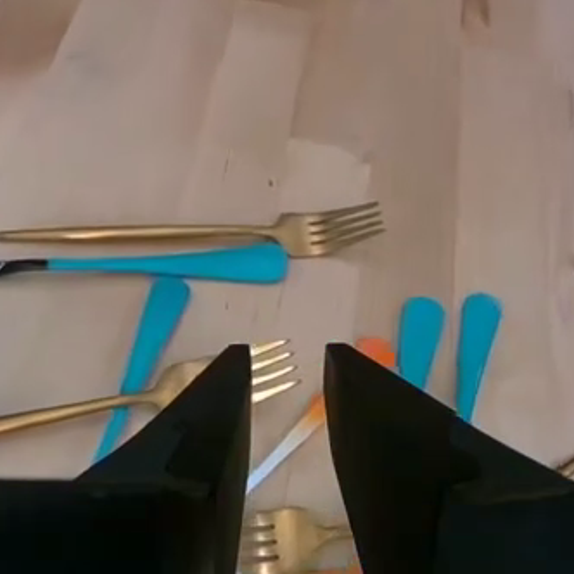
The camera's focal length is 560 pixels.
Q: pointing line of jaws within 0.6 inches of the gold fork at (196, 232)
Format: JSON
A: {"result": false}
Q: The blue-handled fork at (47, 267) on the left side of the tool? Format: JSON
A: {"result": true}
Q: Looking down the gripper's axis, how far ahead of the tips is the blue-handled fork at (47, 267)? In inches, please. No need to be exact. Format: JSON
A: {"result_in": 6}
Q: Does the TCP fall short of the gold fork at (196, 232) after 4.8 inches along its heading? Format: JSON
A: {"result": true}
